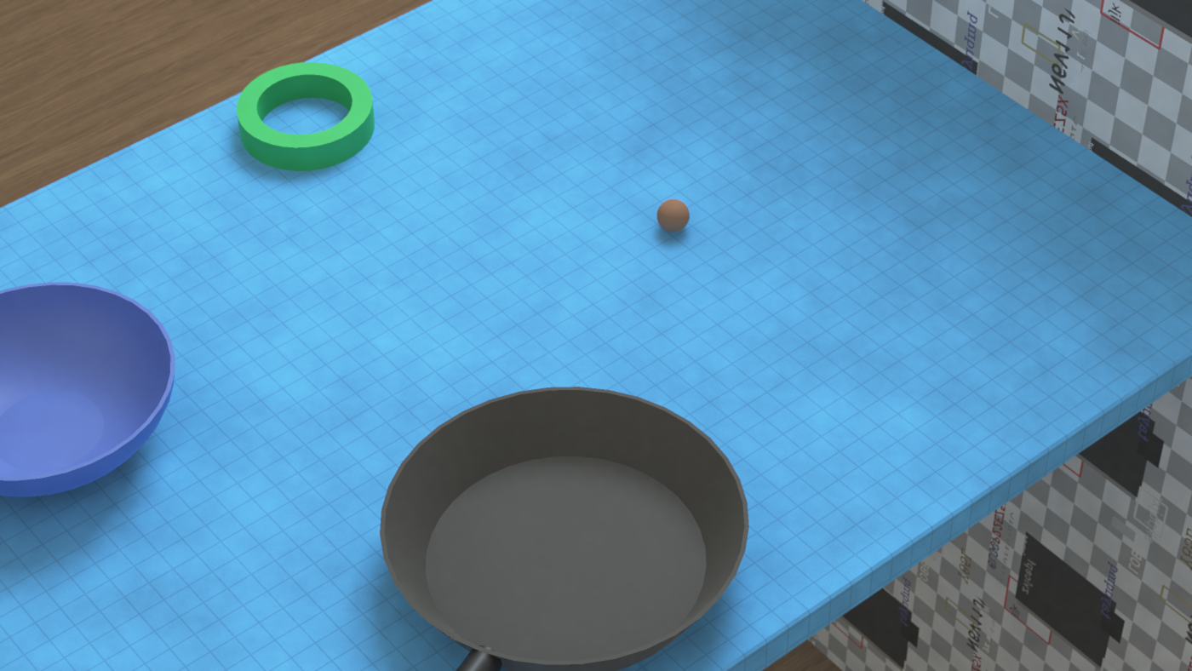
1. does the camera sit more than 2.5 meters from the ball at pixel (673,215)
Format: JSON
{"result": false}
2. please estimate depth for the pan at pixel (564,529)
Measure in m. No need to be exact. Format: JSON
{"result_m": 1.6}
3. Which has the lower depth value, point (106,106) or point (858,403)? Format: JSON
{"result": "point (858,403)"}
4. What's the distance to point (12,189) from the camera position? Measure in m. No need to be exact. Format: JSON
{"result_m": 3.2}
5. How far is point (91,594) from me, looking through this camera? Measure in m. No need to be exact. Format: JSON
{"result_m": 1.6}
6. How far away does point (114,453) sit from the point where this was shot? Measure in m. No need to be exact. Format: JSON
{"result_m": 1.6}
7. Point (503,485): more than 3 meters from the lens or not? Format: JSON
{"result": false}
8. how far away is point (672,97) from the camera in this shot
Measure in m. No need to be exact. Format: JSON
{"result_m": 1.9}
